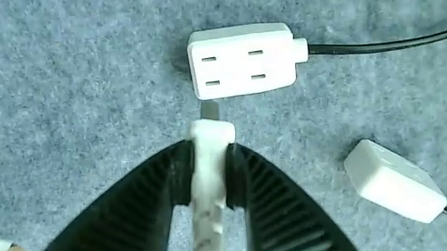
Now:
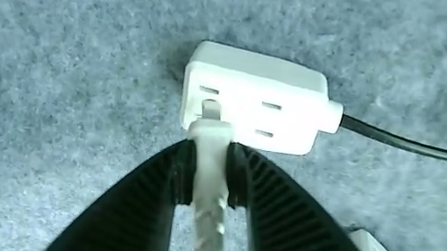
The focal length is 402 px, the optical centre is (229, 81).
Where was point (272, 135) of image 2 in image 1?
[264, 75]
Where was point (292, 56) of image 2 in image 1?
[258, 20]
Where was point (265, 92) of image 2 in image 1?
[247, 45]
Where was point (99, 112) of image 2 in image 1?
[132, 118]
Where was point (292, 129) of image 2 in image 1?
[278, 66]
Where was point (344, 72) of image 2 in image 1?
[297, 18]
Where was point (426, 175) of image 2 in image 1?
[389, 74]
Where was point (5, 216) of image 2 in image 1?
hidden
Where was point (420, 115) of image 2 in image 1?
[362, 30]
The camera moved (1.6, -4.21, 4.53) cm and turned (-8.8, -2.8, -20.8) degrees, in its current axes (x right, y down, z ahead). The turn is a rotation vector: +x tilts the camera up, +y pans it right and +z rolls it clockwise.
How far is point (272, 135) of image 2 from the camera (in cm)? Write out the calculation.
Match in image 1: (264, 75)
Lens distortion: small
With the camera's turn undone = (264, 75) rotated by (8.8, 2.8, 20.8) degrees = (295, 30)
Disparity in y = 30 - 135 = -105 px
Pixels from centre = 30 - 81 = -51 px
Depth = (focal length · move down - pixels from centre · move ahead) / disparity = (402 · (-4.21) - (-51) · 4.53) / (-105) = (-1692.42 - (-231.03)) / (-105) = -1461.39 / (-105) = 13.9 cm
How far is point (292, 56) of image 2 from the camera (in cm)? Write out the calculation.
Match in image 1: (258, 20)
Lens distortion: small
With the camera's turn undone = (258, 20) rotated by (8.8, 2.8, 20.8) degrees = (311, -26)
Disparity in y = -26 - 56 = -82 px
Pixels from centre = -26 - 81 = -107 px
Depth = (focal length · move down - pixels from centre · move ahead) / disparity = (402 · (-4.21) - (-107) · 4.53) / (-82) = (-1692.42 - (-484.71)) / (-82) = -1207.71 / (-82) = 14.7 cm
